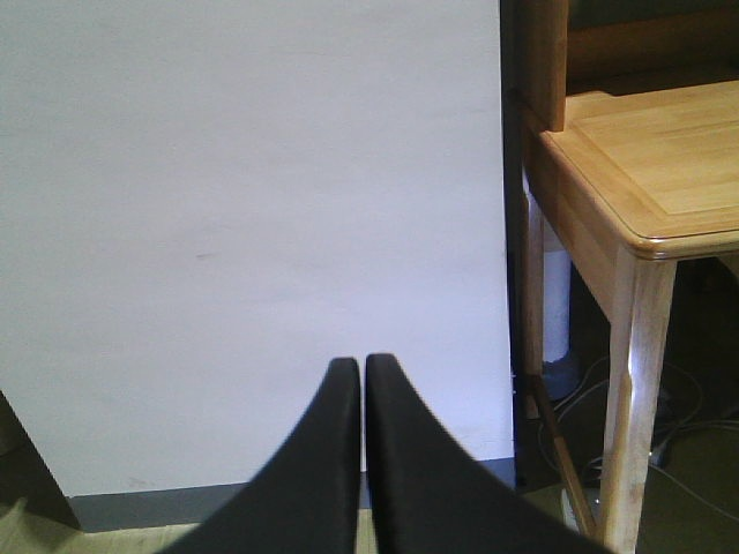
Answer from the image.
how much deeper in the frame is point (x=25, y=513) than point (x=281, y=367)
13.2 inches
Can you tell how far point (x=528, y=389) is from the camera?
48.1 inches
Give me the depth of point (x=495, y=81).
28.4 inches
How far does point (x=684, y=180) lie from the point of view of this shot?
23.4 inches
What's the camera's distance to point (x=716, y=80)?
32.9 inches
Point (x=230, y=176) — depth?
31.0 inches
